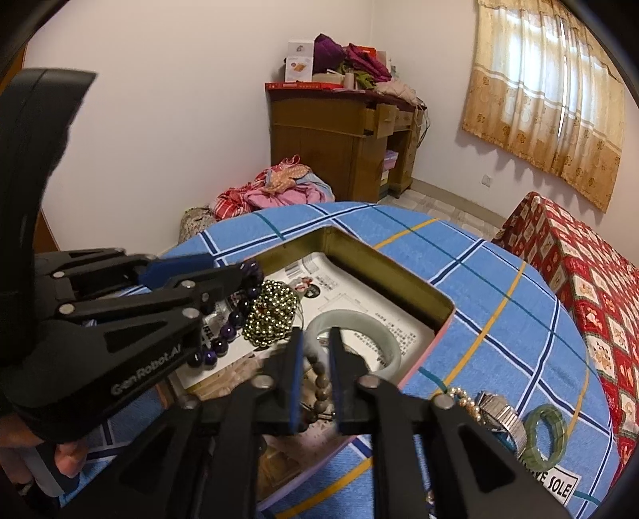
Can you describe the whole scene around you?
I'm in a white-walled room, with my black gripper reaching over a tin of jewellery on a surface covered in blue checked cloth. More jewellery lies beside the tin, including a metal watch and a green bangle. Behind are a cluttered brown desk, a heap of fabric, a patterned curtain and something covered in red patterned cloth.

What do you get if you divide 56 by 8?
Dividing 56 by 8 gives 7.

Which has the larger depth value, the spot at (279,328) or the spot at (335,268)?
The spot at (335,268).

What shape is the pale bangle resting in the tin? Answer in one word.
Round

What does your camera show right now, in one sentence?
My camera shows my gripper over an open tin holding beads and a bangle, set on blue checked cloth in a room with a desk and a curtained window.

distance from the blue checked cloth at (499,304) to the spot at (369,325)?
6.4 inches.

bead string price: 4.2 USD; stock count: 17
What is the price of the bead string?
The bead string costs 4.2 USD.

